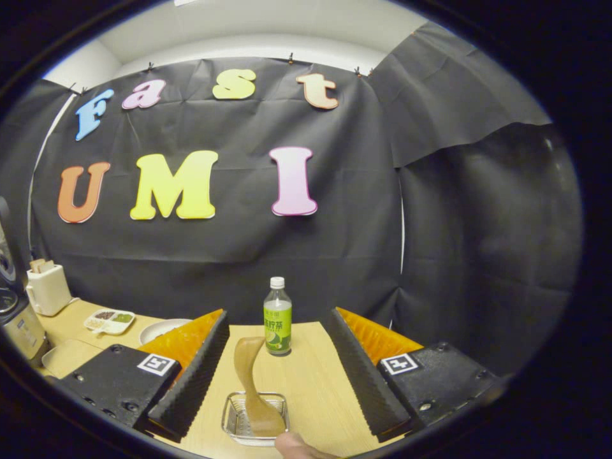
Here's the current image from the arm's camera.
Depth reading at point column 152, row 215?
I'd estimate 57.1 cm.
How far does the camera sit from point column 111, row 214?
Somewhere near 49.7 cm.
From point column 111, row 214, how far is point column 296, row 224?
I get 71.0 cm.
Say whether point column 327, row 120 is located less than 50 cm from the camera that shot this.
no
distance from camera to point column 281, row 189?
Around 68.3 cm.
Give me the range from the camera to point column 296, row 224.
Maybe 70.1 cm.
